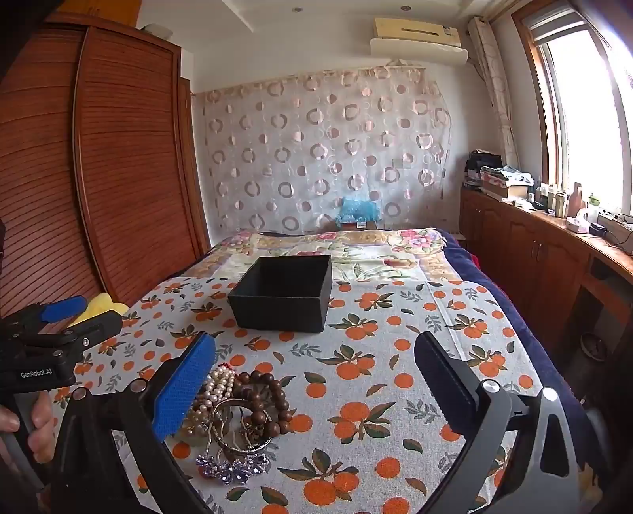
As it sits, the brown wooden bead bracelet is 1.3 in tall.
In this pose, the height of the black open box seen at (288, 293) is 2.3 in.
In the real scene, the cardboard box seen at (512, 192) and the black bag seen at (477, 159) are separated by 21.9 in, point to point.
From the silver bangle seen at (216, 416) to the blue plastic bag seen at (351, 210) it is 81.6 in.
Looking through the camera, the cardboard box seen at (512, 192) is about 47.1 in away.
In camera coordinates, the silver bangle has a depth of 7.4 in.
